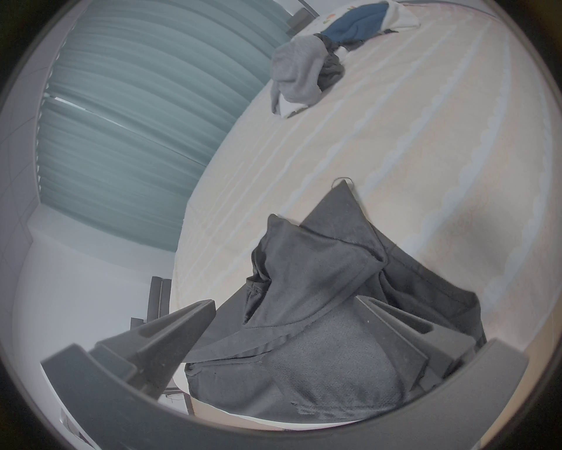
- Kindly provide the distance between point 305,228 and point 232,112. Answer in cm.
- ~152.1 centimeters
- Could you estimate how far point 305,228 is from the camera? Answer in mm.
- The depth is 188 millimeters.
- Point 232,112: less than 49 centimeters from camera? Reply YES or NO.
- NO
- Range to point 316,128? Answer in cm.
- I'd say 24.6 centimeters.
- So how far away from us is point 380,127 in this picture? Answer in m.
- Somewhere near 0.153 meters.
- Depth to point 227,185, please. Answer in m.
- Depth: 0.506 meters.
